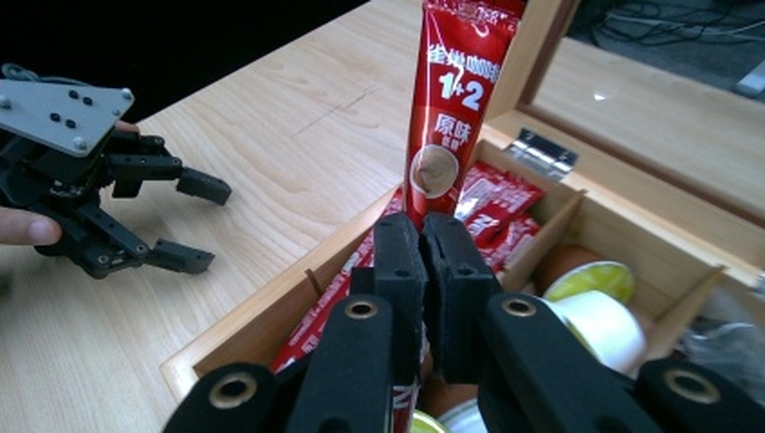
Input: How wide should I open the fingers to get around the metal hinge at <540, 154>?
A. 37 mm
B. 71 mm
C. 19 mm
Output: C
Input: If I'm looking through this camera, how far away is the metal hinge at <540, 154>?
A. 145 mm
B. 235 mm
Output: B
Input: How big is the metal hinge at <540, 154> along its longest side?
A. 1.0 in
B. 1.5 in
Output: B
